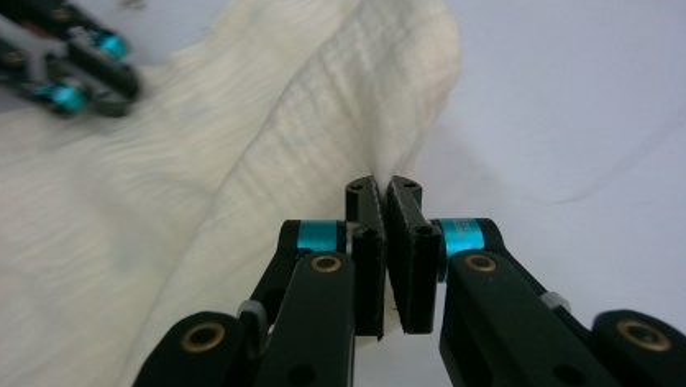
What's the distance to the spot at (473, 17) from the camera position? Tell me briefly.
The depth is 22.6 cm.
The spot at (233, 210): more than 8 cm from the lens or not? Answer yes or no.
Yes
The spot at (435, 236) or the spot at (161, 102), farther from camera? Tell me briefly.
Probably the spot at (161, 102).
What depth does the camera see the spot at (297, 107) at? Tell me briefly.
About 16.1 cm.
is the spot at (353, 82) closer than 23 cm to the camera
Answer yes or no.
Yes
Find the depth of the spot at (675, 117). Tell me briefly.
About 17.9 cm from the camera.
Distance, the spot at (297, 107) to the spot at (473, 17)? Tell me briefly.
roughly 14.3 cm
